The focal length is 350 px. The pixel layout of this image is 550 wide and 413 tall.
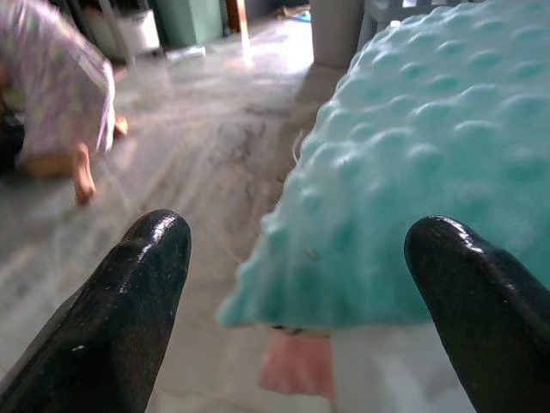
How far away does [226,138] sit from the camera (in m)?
1.20

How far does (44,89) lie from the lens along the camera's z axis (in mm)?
980

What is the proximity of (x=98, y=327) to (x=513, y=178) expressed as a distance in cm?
11.5

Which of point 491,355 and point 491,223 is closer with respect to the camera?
point 491,355

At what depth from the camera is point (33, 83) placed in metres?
0.97

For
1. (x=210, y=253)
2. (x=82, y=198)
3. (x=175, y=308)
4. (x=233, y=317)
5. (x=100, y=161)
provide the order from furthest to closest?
(x=100, y=161), (x=82, y=198), (x=210, y=253), (x=233, y=317), (x=175, y=308)

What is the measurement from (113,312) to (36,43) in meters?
1.18

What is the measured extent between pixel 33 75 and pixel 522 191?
3.923ft

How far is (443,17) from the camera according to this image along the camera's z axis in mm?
204

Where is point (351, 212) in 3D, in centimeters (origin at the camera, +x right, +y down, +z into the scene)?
(2.3, 0.2, 11.3)

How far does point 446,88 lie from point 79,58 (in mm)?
1105

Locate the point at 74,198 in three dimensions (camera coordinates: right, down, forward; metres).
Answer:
(-0.575, -0.019, 0.987)

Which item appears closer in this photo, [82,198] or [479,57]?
[479,57]

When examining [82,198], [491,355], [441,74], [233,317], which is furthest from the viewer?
[82,198]

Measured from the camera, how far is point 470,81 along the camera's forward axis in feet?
0.48

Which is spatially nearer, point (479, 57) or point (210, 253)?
point (479, 57)

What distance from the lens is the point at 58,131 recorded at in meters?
1.03

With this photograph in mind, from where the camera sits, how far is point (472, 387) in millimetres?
73

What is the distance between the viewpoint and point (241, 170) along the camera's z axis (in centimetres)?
103.1

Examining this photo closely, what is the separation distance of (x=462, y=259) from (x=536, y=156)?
5.9 centimetres

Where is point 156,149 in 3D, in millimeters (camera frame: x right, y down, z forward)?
(-408, -187, 1178)

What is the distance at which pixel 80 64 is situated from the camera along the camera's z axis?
97.9 cm
